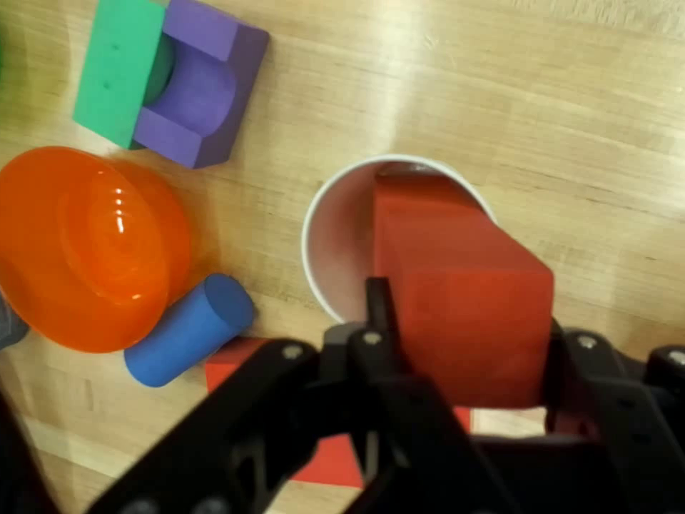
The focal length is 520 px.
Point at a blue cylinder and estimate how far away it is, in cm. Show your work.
Pixel: (210, 316)
Edges: (134, 377), (243, 289)
Apparent size = sqrt((243 - 134)^2 + (377 - 289)^2) = 140 px
Physical size: about 8.3 cm
Distance = focal length * physical size / apparent size = 520 * 8.3 / 140 = 30.8 cm
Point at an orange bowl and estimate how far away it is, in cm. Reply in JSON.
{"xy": [86, 227], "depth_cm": 33.6}
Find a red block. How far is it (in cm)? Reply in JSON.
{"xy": [470, 283], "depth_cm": 13.0}
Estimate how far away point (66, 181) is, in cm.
31.5
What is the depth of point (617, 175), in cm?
26.0
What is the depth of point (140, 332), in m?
0.30
